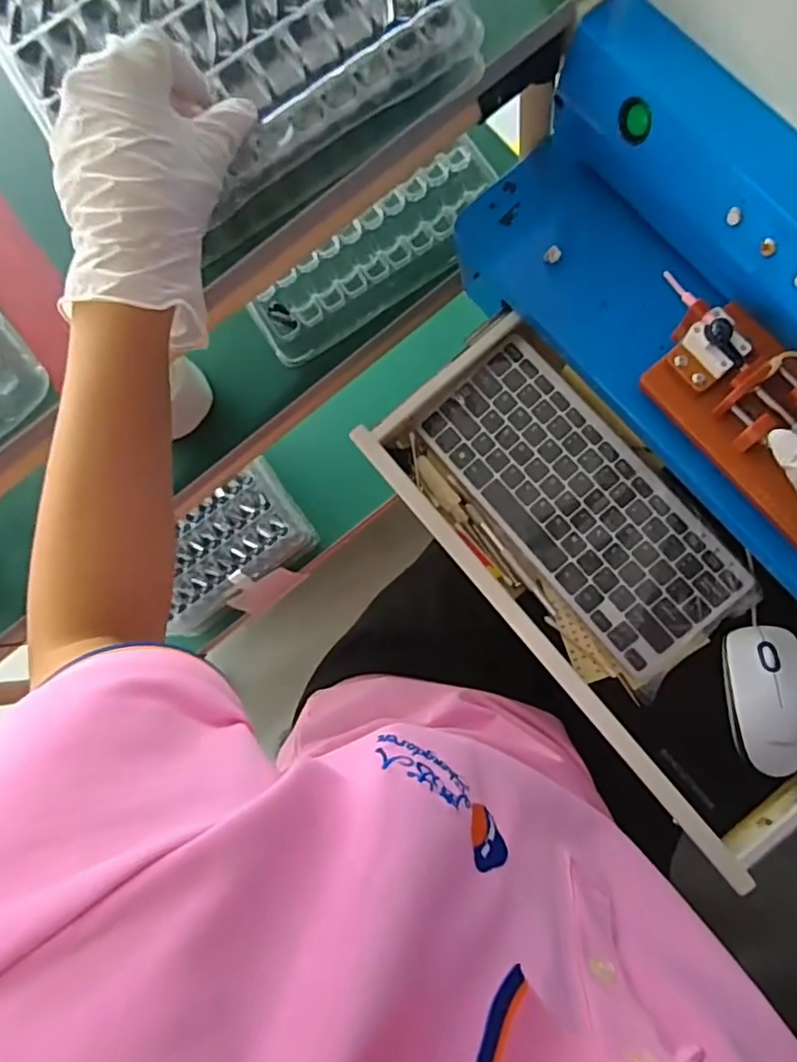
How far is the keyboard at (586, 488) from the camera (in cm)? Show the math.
Edges: (466, 373), (702, 644)
True size: about 29.1 cm
Size in pixels = sqrt((702 - 466)^2 + (644 - 373)^2) = 359 px
Focal length: about 600 px
Depth = focal length * true size / size in pixels = 600 * 29.1 / 359 = 48.6 cm
